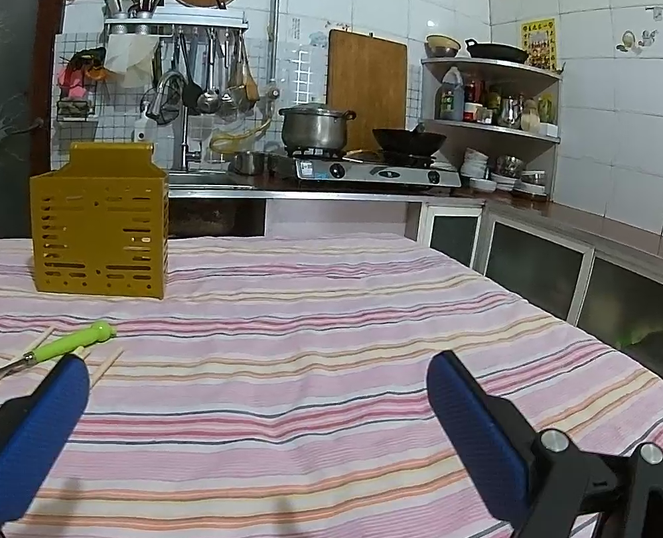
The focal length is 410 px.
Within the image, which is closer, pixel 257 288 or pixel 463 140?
pixel 257 288

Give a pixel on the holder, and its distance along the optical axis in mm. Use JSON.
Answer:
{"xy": [100, 231], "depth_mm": 375}

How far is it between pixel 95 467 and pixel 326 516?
0.415ft

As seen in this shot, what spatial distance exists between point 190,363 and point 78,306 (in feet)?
0.487

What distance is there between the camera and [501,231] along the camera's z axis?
5.017ft

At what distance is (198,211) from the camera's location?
1.232 m

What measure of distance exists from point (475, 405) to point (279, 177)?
146.8 centimetres

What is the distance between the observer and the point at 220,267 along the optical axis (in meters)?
0.506

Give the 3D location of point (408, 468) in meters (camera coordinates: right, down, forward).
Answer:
(0.049, 0.117, 0.219)

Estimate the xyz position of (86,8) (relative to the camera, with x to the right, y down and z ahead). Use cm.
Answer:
(-96.5, -107.2, 120.3)

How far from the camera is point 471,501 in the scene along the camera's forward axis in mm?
193

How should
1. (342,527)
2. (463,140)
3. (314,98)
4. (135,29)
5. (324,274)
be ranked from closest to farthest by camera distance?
(342,527)
(324,274)
(135,29)
(314,98)
(463,140)

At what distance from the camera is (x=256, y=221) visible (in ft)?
4.156

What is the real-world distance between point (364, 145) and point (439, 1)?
38.77 inches

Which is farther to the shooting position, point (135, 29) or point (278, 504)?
point (135, 29)

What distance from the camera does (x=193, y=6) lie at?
138.1cm

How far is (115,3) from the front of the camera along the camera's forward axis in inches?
47.82

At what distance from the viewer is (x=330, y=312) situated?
41.9 centimetres
